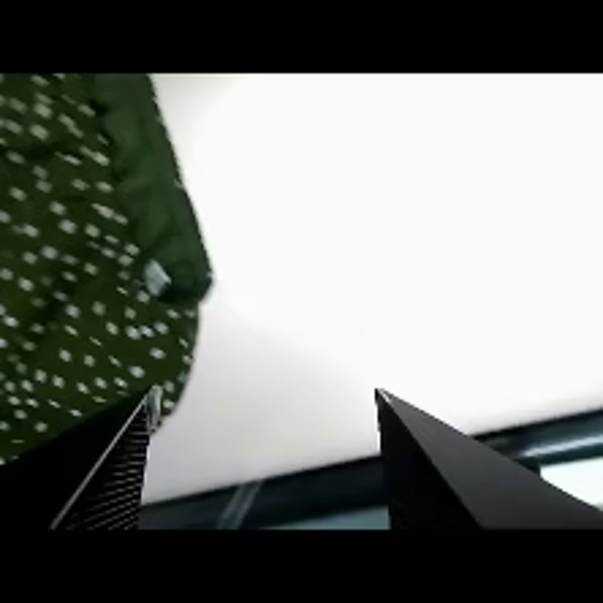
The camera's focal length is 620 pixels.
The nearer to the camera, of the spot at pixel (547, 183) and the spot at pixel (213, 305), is the spot at pixel (547, 183).
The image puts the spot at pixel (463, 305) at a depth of 29.6 centimeters.
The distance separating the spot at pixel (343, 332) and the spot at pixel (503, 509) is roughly 24.7 centimeters.
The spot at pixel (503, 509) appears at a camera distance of 6.6 centimeters.
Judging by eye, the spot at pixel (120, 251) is 32.2 centimeters from the camera.
